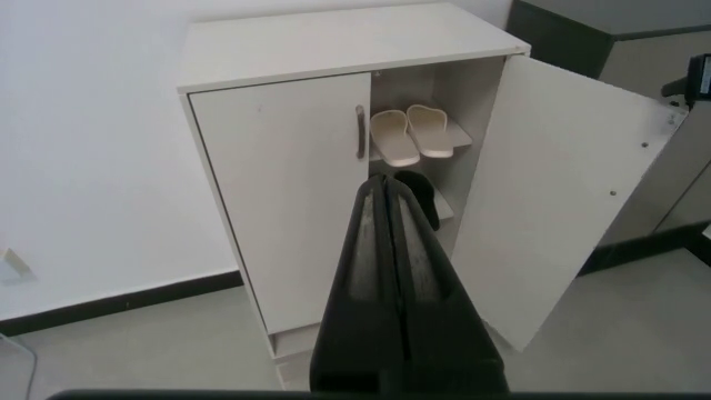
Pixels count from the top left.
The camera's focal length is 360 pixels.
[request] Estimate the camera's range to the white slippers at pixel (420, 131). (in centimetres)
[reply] 67.5 cm
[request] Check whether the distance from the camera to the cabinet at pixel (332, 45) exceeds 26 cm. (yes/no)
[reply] Yes
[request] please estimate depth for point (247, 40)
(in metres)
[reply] 0.525 m
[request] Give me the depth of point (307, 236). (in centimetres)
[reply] 63.1 cm
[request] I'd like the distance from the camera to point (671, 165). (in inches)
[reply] 34.7 in
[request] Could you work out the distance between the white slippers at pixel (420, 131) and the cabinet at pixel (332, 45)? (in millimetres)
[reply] 243 mm
